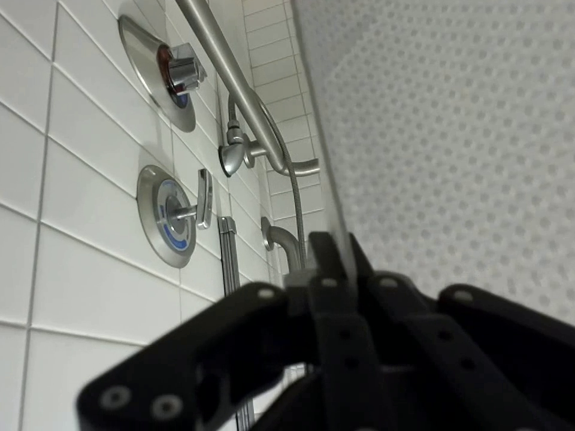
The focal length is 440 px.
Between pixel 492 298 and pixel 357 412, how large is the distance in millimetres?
67

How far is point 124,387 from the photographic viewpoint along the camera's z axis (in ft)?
0.272

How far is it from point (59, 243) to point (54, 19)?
0.210 meters

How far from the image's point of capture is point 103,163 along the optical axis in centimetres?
40.2

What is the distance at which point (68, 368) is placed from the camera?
11.68 inches

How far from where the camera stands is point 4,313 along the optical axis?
10.02 inches

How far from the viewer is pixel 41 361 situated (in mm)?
275

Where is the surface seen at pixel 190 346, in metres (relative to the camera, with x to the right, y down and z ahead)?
(-0.021, 0.029, 0.096)

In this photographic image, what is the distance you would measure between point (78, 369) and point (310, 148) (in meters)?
0.931

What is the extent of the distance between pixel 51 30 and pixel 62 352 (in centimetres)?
27.3

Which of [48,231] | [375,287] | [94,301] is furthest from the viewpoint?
[94,301]

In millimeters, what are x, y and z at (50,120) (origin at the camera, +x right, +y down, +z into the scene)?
(-190, -77, 339)

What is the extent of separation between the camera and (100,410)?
0.251 ft

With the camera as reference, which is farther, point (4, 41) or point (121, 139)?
point (121, 139)

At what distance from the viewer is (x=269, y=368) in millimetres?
121

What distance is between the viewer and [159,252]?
1.510 ft

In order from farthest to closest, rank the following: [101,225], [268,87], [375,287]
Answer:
[268,87], [101,225], [375,287]

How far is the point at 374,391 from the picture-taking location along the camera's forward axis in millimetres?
78

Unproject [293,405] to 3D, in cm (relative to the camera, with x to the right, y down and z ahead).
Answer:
(0.1, 3.7, 8.5)

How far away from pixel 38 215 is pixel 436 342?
29.5 centimetres

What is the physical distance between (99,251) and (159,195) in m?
0.126

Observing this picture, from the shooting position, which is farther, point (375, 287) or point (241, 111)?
point (241, 111)
